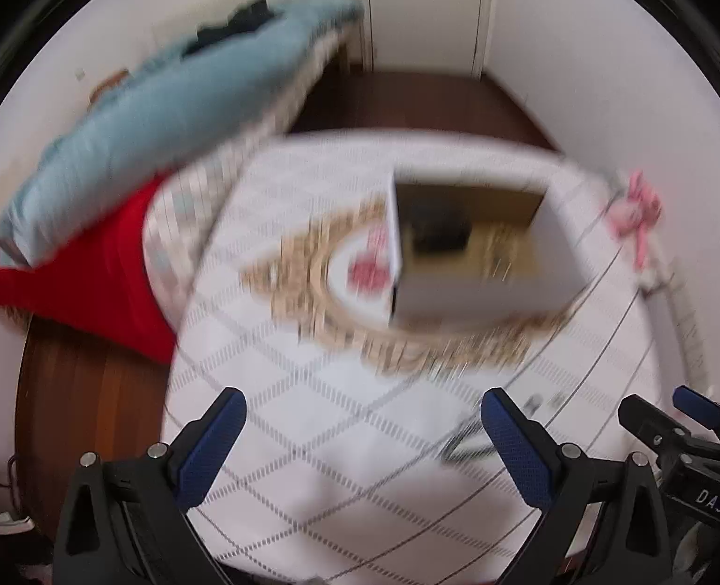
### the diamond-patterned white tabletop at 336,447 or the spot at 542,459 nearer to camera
The spot at 542,459

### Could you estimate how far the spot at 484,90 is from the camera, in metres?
1.513 metres

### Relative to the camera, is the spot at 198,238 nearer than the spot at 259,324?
No

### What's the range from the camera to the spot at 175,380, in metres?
0.236 metres

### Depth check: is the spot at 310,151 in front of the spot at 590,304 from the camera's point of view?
No

